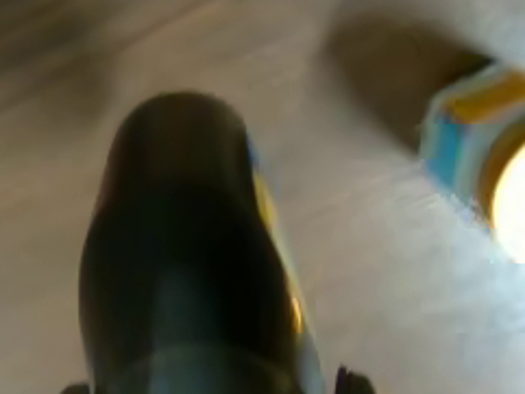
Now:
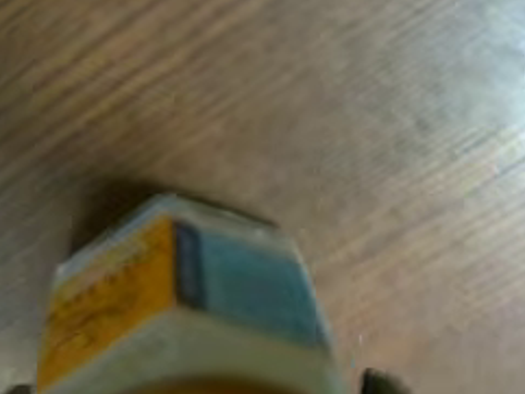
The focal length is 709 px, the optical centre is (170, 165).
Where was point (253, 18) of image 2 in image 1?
out of view
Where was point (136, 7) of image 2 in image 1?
out of view
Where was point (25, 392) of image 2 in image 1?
on the gripper
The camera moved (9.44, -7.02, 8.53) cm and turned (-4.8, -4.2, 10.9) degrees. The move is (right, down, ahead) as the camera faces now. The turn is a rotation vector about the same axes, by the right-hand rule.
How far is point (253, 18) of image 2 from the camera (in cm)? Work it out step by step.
Same point in image 1: out of view, so can't triangulate
Depth by eye ≈ 10.0 cm
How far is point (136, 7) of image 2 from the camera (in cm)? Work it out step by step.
Same point in image 1: out of view, so can't triangulate
Depth by eye ≈ 9.9 cm
